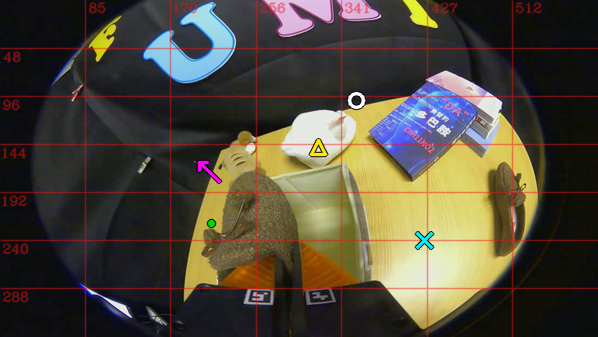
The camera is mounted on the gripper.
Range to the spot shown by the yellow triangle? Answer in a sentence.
I'd estimate 37.4 centimeters.
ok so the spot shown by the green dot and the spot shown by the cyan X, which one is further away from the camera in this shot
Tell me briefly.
Looks like the spot shown by the green dot.
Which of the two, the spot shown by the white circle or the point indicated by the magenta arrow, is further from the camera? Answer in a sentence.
The point indicated by the magenta arrow is the more distant one.
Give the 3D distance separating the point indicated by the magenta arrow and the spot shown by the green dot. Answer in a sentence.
They're about 51.5 centimeters apart.
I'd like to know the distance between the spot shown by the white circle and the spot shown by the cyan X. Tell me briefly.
About 58.1 centimeters.
